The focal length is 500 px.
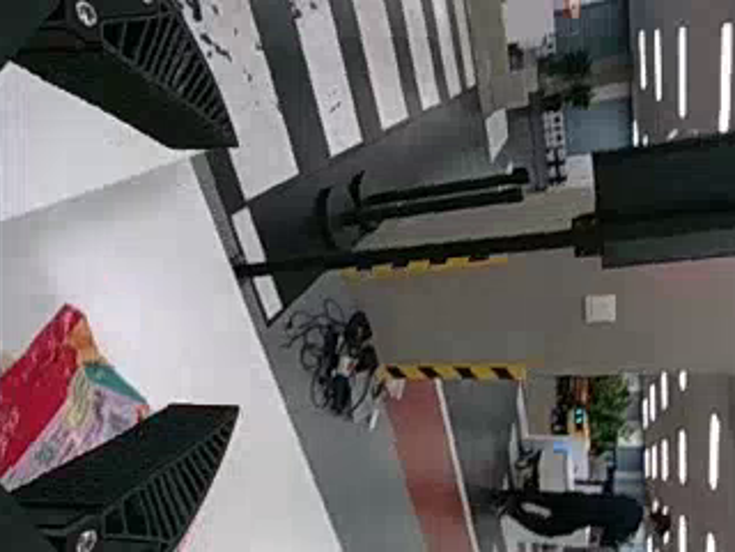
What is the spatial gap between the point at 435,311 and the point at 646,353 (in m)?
0.95

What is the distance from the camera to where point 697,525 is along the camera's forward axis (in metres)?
8.33

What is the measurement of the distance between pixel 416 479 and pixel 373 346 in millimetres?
1145

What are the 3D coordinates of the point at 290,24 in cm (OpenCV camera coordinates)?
(-32.5, -108.1, 216.7)

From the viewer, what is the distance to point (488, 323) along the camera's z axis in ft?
7.52

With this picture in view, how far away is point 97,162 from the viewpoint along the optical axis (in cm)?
45.2

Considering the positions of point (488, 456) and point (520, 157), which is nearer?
point (488, 456)

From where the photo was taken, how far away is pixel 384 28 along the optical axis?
3186 mm

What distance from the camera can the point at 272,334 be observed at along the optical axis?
1892 mm

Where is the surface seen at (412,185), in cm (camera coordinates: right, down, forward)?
(31.7, -63.0, 344.8)

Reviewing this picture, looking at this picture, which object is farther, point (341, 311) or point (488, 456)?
point (488, 456)

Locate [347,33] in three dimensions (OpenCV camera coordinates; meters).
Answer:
(-0.100, -1.304, 2.686)

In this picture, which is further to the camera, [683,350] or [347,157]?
[347,157]

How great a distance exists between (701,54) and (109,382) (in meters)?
7.40

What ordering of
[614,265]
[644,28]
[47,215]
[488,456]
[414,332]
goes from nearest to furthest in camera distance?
[47,215] → [614,265] → [414,332] → [488,456] → [644,28]

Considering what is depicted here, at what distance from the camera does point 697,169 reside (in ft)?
3.90

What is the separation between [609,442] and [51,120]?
12.33 metres

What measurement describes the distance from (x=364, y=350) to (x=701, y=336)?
1.51m

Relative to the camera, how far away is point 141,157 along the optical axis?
0.49 m

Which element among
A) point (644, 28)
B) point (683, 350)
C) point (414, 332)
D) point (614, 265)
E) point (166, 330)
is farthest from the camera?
point (644, 28)

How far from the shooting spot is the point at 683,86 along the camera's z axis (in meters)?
6.74

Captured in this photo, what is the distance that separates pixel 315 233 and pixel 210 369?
1658 mm

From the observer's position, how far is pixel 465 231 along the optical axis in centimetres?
251.4
